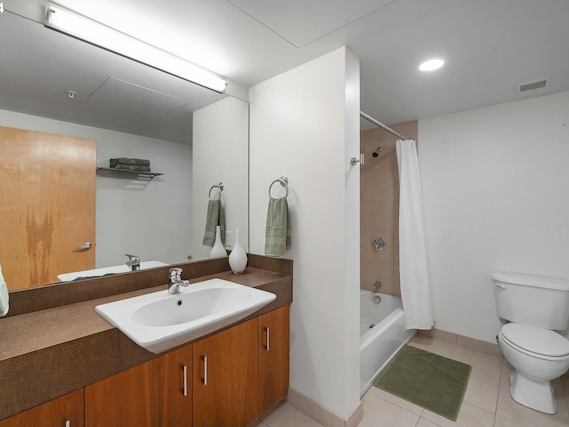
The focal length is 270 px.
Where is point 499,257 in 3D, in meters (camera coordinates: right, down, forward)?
(1.86, 0.38, 2.40)

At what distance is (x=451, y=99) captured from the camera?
2269mm

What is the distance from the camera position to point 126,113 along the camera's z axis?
1.53 m

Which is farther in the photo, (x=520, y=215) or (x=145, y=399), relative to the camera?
(x=520, y=215)

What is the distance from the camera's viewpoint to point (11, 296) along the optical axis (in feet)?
3.63

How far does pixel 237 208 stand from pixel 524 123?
2450 millimetres

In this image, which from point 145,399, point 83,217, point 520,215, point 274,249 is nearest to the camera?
point 145,399

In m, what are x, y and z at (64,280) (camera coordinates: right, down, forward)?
(-1.06, 0.32, 1.27)

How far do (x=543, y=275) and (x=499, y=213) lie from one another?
1.85ft

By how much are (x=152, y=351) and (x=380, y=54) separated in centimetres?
190

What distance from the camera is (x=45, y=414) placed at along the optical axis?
85cm

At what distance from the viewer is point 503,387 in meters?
2.01

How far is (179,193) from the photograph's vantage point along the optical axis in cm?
176

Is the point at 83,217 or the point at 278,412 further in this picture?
the point at 278,412

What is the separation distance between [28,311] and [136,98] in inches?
47.9

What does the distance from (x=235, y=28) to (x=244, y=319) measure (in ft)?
5.00

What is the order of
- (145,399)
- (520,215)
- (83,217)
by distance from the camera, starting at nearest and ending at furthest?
(145,399), (83,217), (520,215)

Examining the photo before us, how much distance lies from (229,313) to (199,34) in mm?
1413

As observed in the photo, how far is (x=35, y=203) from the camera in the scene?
4.01 ft

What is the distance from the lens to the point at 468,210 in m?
2.54

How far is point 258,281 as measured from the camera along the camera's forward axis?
5.52 ft

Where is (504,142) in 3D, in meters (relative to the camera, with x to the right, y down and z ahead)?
(1.88, -0.61, 2.36)

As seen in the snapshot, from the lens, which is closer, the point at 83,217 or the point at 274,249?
the point at 83,217
